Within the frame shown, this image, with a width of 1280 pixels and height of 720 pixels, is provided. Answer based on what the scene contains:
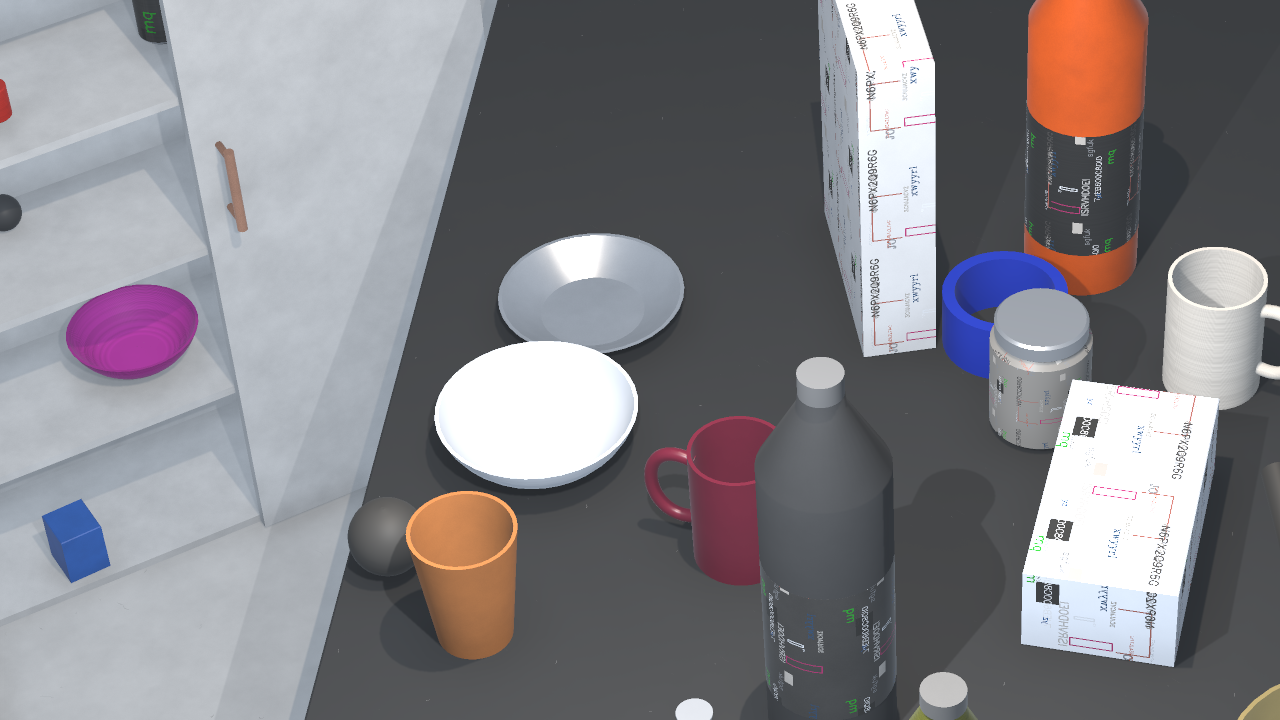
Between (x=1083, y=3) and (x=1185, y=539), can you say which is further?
(x=1083, y=3)

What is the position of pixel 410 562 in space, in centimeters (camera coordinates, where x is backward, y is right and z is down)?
(-233.0, -16.4, 14.4)

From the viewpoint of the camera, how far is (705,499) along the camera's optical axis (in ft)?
7.479

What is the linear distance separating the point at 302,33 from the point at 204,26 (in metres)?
0.112

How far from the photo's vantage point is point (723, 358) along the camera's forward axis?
8.224ft

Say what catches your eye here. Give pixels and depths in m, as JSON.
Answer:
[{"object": "cup", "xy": [467, 570], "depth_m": 2.212}, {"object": "bottle", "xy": [827, 557], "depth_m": 2.068}]

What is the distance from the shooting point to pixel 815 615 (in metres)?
2.104

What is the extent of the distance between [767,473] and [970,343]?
440 millimetres

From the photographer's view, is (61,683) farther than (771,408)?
Yes

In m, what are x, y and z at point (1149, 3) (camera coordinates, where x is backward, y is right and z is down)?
(-2.816, 0.439, -0.307)

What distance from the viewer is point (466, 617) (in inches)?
88.61

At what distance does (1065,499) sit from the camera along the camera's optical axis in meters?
2.267

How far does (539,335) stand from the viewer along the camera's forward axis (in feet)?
8.279

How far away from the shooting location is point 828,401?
6.624 feet

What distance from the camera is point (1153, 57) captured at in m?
2.758

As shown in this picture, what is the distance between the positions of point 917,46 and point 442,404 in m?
0.441

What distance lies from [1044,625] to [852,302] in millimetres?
376

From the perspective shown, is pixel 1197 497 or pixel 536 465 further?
pixel 536 465
